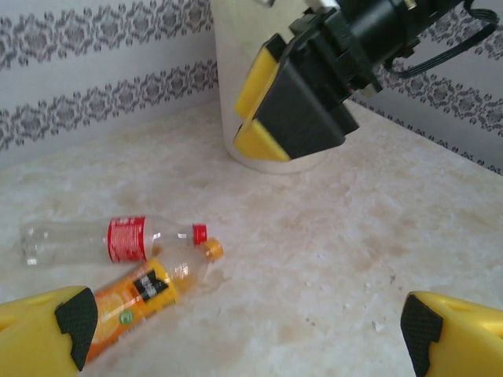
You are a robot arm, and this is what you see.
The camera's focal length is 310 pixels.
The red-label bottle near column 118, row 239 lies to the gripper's left.
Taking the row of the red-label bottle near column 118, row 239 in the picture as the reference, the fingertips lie below it.
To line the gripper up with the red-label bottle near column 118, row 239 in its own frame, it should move 16.6 centimeters left and 15.7 centimeters down.
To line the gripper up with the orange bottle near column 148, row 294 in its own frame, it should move 11.1 centimeters left and 18.2 centimeters down.
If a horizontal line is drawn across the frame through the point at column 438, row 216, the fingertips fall below it.
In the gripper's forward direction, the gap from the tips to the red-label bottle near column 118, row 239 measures 25.6 centimeters.
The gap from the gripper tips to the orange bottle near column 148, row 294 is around 28.4 centimeters.
